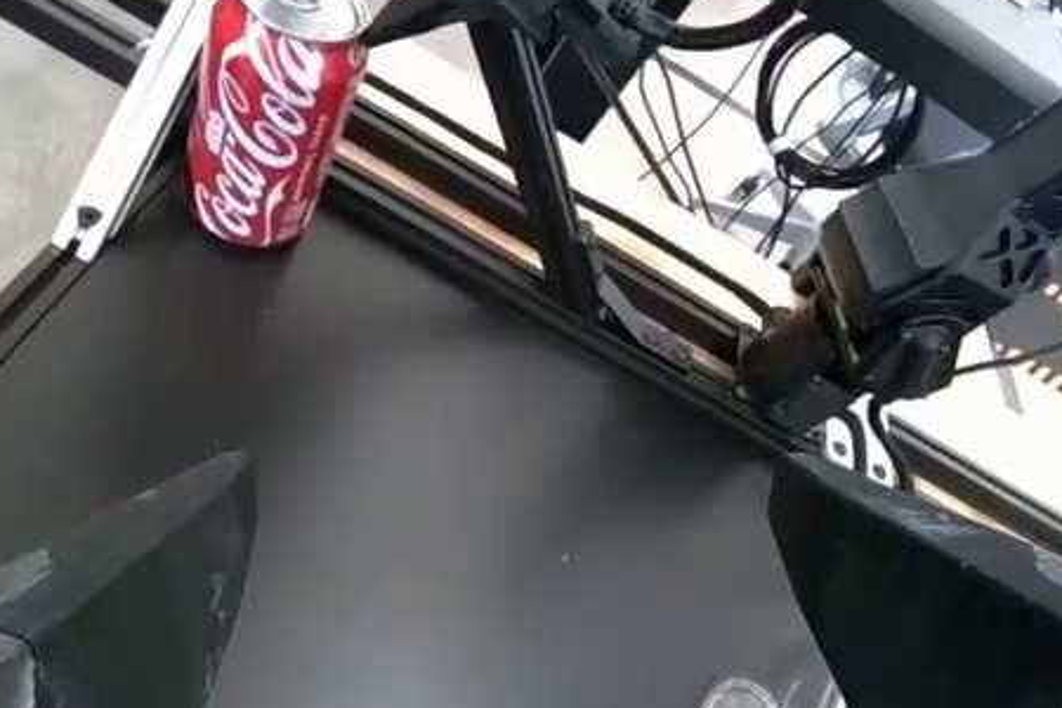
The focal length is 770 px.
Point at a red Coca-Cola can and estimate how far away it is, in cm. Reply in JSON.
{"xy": [284, 55], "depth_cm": 29.4}
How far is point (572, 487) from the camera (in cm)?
39.2
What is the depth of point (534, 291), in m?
0.443
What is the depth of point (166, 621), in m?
0.080
